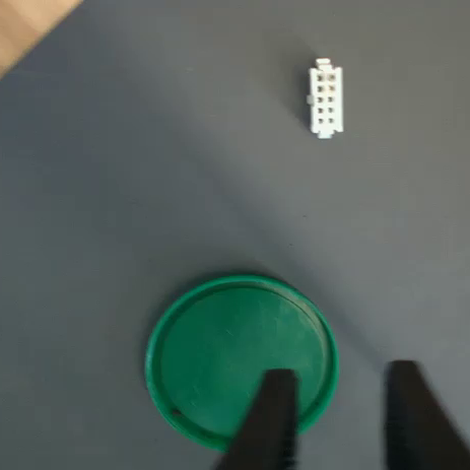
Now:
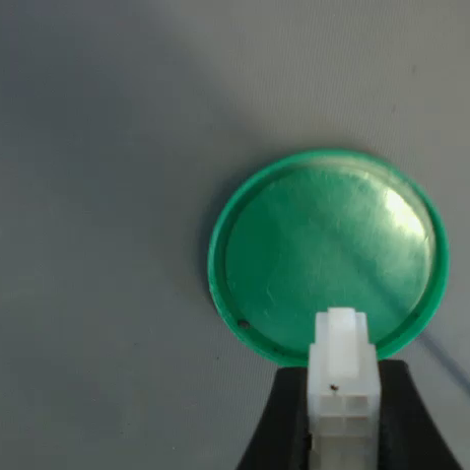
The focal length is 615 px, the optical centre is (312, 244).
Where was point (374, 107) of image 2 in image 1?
[275, 244]
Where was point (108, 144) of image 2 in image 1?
[71, 274]
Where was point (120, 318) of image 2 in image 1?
[76, 408]
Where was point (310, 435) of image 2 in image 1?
on the gripper
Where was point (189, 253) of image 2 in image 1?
[132, 356]
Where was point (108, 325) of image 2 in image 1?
[66, 414]
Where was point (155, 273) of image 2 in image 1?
[105, 372]
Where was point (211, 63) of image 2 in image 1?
[151, 215]
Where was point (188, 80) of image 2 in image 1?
[133, 227]
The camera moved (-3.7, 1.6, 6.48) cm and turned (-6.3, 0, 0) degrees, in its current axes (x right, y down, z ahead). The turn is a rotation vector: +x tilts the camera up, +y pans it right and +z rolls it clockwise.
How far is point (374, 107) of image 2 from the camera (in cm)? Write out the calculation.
In image 1: (275, 244)
Lens distortion: small
Corrected for the turn = (275, 244) rotated by (6.3, 0, 0) degrees = (275, 176)
Disparity in x = 275 - 374 = -99 px
Pixels from centre = 275 - 312 = -37 px
Depth = (focal length · move right - pixels from centre · move ahead) / disparity = (615 · (-3.7) - (-37) · 6.48) / (-99) = (-2275.5 - (-239.76)) / (-99) = -2035.74 / (-99) = 20.6 cm
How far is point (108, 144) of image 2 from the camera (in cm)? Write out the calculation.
In image 1: (71, 274)
Lens distortion: small
Corrected for the turn = (71, 274) rotated by (6.3, 0, 0) degrees = (71, 206)
Disparity in y = 206 - 144 = 62 px
Pixels from centre = 206 - 244 = -38 px
Depth = (focal length · move down - pixels from centre · move ahead) / disparity = (615 · 1.6 - (-38) · 6.48) / 62 = (984 - (-246.24)) / 62 = 1230.24 / 62 = 19.8 cm
